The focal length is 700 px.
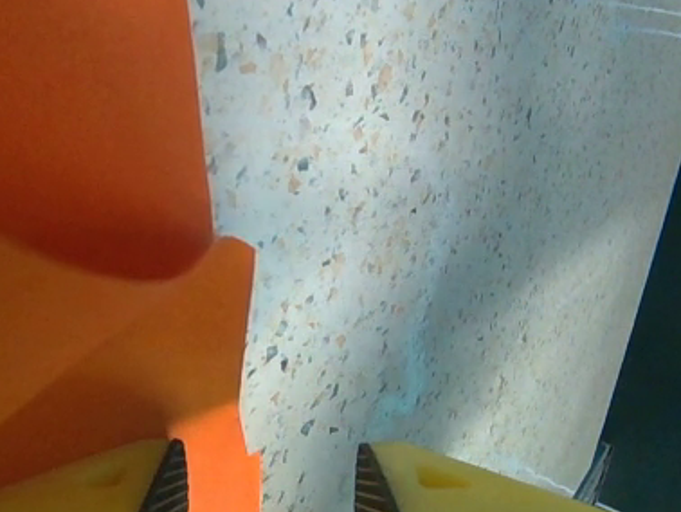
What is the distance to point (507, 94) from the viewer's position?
0.180 metres

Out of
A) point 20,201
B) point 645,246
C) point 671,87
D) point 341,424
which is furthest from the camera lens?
point 645,246

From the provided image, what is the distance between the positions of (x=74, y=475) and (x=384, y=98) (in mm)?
81

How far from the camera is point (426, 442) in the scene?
20.5cm

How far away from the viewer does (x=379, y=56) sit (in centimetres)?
11.9

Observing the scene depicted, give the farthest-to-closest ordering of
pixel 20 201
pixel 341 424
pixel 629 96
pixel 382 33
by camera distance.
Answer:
pixel 629 96 → pixel 341 424 → pixel 382 33 → pixel 20 201

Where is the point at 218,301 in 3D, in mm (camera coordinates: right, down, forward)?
(-17, 6, 98)

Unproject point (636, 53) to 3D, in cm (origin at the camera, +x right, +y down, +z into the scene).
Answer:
(12.1, -8.4, 29.9)

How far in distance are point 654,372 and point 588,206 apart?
41.0 cm

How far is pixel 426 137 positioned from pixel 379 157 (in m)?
0.019

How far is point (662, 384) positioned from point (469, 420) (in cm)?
48.0

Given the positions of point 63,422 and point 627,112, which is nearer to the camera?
point 63,422

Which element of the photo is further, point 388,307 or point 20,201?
point 388,307

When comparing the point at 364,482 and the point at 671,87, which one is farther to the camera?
the point at 671,87

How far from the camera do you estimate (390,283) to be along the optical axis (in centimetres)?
15.1

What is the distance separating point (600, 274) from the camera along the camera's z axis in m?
0.381

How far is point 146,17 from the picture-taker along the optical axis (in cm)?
7.2

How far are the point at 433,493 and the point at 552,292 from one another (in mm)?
227

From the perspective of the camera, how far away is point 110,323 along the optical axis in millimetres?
81

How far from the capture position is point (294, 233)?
0.112 metres

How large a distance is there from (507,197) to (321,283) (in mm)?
96

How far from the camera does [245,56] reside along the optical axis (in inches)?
3.54

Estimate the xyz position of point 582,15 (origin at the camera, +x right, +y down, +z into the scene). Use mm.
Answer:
(73, -73, 217)
